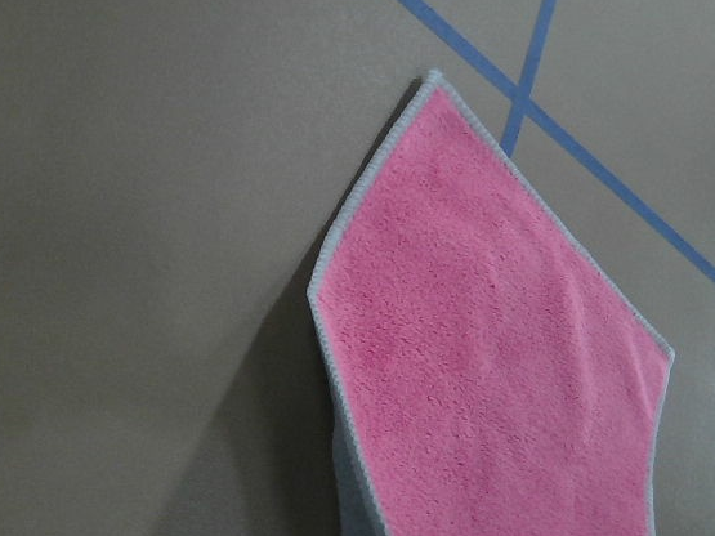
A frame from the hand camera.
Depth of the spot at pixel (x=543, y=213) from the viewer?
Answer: Somewhere near 31.3cm.
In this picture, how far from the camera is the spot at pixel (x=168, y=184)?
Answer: Somewhere near 21.1cm.
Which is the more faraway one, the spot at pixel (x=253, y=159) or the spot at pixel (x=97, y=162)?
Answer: That would be the spot at pixel (x=253, y=159).
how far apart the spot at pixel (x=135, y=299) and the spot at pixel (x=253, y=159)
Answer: 6.8cm or so.
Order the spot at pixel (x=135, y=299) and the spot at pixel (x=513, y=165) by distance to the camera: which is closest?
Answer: I'd say the spot at pixel (x=135, y=299).
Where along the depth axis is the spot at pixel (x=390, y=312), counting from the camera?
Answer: About 25.3cm.
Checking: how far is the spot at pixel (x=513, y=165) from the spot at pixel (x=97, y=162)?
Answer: Approximately 19.6cm.
